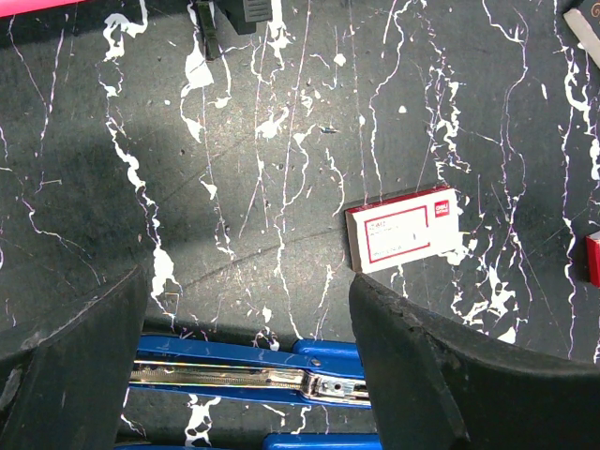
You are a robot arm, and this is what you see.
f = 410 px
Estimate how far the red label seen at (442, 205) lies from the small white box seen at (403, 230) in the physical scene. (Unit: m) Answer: 0.029 m
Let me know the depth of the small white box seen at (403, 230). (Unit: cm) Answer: 24.2 cm
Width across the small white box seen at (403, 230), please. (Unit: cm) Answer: 4.0 cm
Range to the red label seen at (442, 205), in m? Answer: 0.245 m
